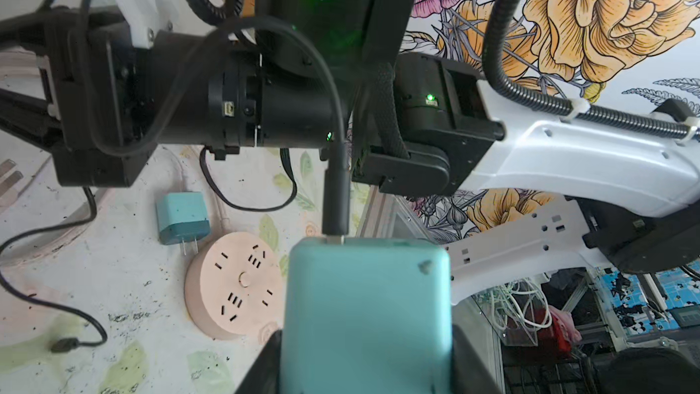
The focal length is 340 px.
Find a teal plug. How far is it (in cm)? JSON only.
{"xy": [180, 208], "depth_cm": 34.2}
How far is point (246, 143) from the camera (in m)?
0.19
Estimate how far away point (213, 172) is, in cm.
41.8
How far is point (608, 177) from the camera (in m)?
0.24
